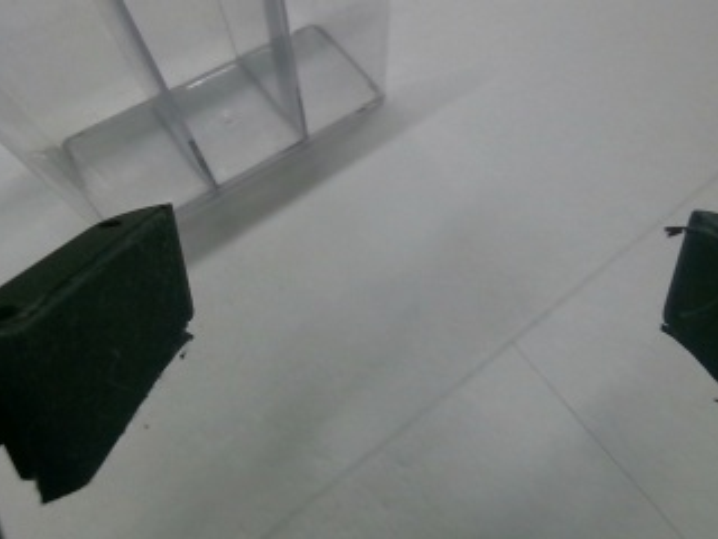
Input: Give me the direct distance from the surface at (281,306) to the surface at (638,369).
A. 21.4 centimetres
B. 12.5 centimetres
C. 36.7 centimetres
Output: B
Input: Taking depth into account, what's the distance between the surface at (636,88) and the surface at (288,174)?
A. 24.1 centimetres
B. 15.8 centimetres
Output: B
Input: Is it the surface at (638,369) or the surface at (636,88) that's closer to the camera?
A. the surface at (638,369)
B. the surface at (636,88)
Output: A
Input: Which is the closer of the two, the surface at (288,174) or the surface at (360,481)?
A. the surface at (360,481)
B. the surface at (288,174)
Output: A
